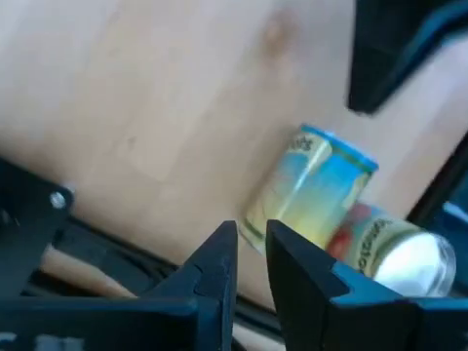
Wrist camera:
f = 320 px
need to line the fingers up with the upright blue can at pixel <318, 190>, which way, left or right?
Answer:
Hmm, right.
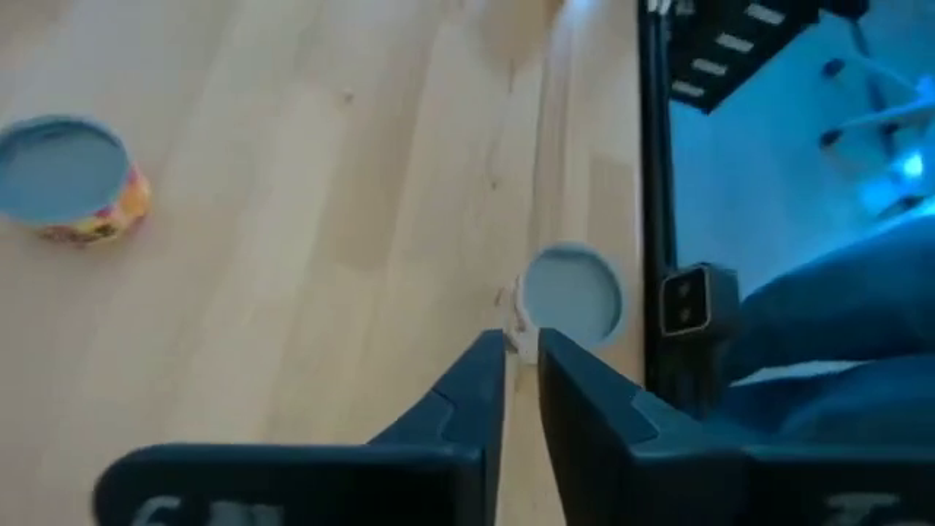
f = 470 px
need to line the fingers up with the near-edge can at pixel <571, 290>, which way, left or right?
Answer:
Hmm, right.
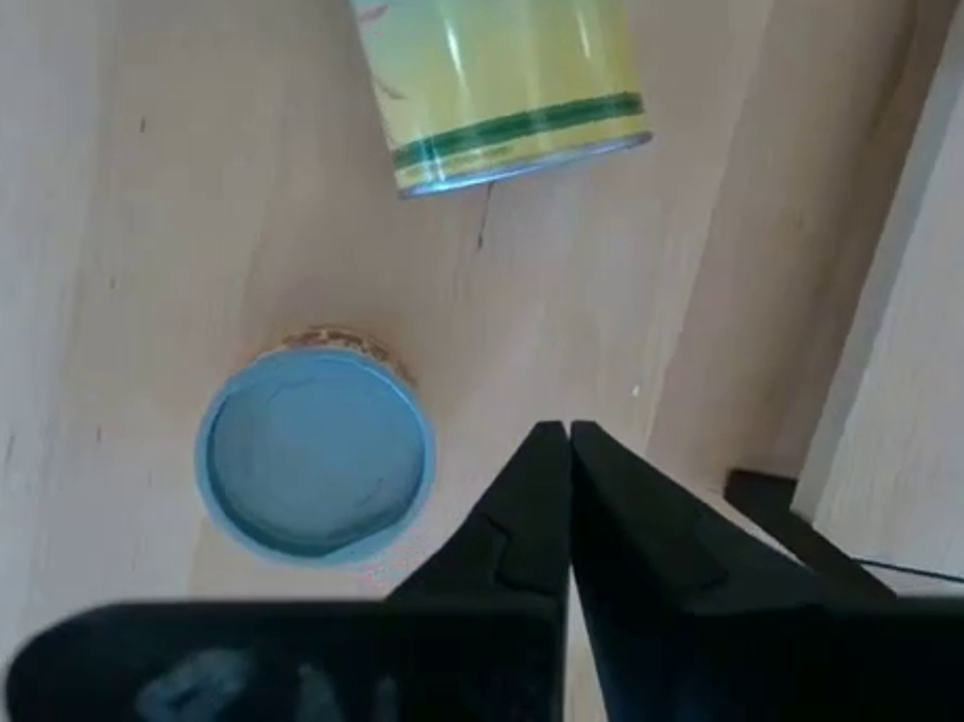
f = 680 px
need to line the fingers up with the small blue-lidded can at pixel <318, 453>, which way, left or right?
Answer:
Hmm, left.
